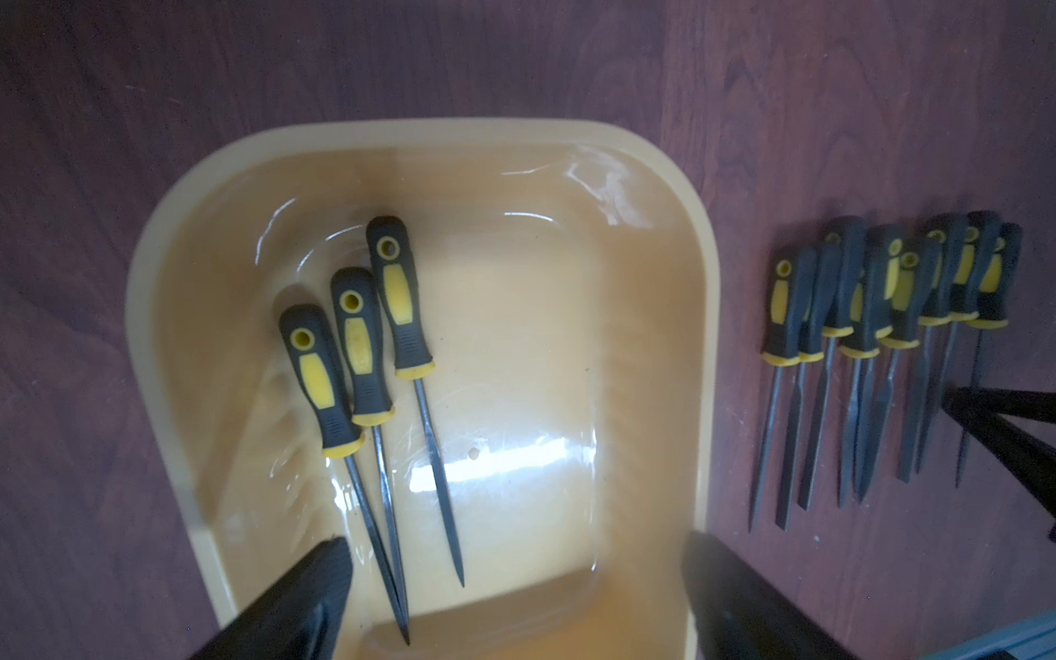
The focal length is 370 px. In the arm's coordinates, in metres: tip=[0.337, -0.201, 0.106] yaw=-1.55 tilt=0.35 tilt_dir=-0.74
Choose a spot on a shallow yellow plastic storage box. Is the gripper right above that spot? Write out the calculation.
Shallow yellow plastic storage box: at (709, 298)
Where the gripper would land: (476, 407)
Offset right in the picture ≈ 0.067 m
Offset up in the picture ≈ 0.056 m
Picture right, in the arm's axes = (cos(yaw), sin(yaw)) = (cos(-1.55), sin(-1.55)) = (0.021, -1.000)
Picture up, in the arm's axes = (-sin(yaw), cos(yaw)) = (1.000, 0.021)
Move = offset right × picture right + offset up × picture up = 0.067 × (0.021, -1.000) + 0.056 × (1.000, 0.021) = (0.057, -0.066) m
Target = tip + move = (0.337, -0.201) + (0.057, -0.066) = (0.394, -0.267) m
Distance to move = √(0.057² + (-0.066)²) = 0.087 m
Lined up (within 0.02 m)? 0.087 ≥ 0.02, so no
